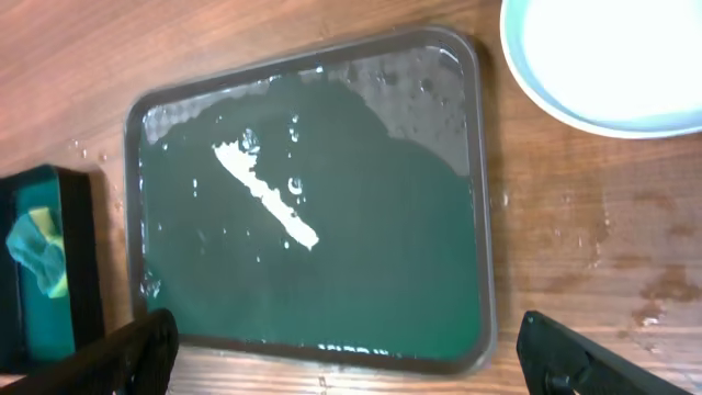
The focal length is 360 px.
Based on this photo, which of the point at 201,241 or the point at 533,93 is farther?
the point at 201,241

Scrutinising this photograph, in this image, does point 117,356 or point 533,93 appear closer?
point 117,356

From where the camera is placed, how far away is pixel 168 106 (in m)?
0.419

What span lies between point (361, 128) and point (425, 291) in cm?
15.7

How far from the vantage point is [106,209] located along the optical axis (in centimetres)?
46.0

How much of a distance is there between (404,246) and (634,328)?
17.7 cm

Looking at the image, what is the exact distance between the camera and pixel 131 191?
0.434 metres

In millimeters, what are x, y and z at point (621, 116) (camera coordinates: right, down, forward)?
(198, -57, 255)

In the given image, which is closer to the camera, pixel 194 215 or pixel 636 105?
pixel 636 105

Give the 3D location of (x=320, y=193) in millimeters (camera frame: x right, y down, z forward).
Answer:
(-26, -2, 346)

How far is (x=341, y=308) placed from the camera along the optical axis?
338mm

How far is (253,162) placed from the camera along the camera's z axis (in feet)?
1.228

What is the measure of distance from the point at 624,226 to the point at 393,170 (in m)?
0.180

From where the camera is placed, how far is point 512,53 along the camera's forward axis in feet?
0.883

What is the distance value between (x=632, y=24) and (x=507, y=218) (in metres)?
0.165

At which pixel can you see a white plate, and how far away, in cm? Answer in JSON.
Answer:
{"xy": [614, 55], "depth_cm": 25.8}

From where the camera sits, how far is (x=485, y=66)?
29.5cm

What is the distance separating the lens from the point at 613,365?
64 millimetres
